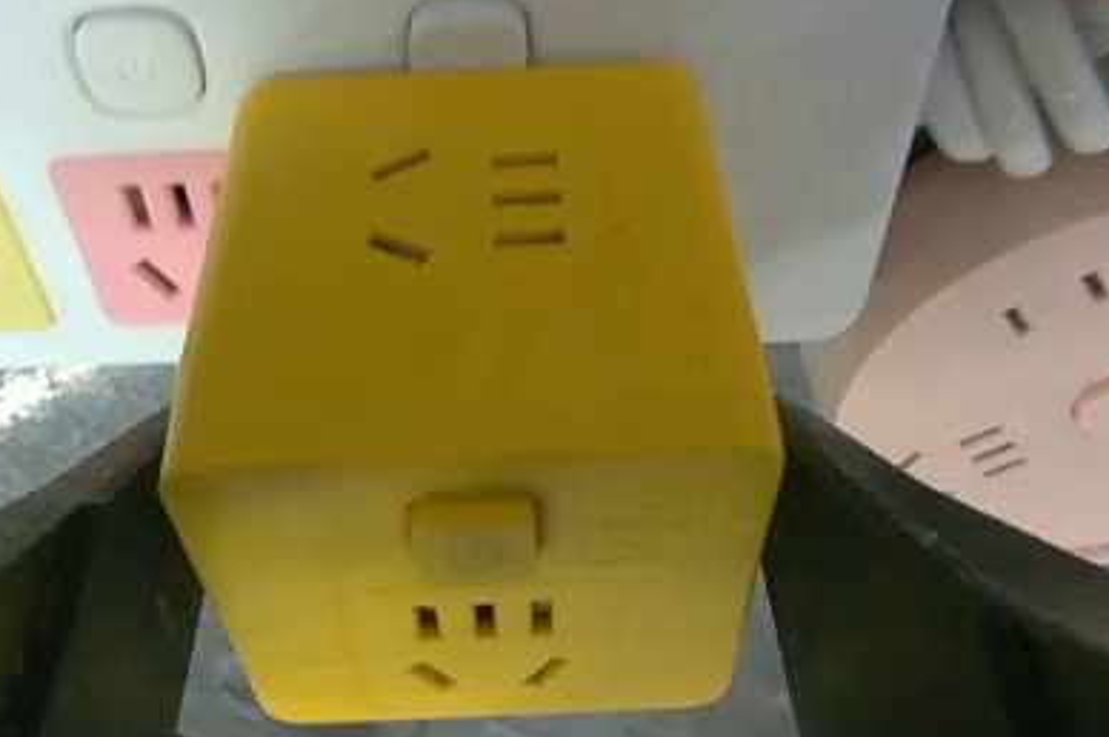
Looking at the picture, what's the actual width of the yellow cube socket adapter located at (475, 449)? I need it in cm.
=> 5.8 cm
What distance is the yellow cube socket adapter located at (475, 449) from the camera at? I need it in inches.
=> 4.2 in
